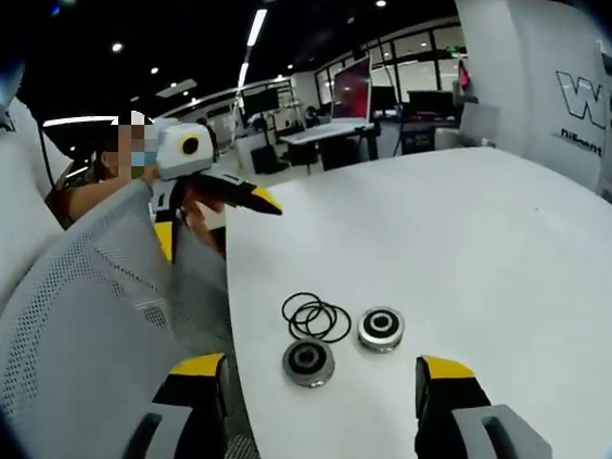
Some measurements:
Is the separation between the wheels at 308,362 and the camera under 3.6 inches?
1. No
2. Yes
1
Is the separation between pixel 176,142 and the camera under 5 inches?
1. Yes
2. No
2
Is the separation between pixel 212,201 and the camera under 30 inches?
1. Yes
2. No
1
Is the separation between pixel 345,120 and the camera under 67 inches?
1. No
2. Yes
2
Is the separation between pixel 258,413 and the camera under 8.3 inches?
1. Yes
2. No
1
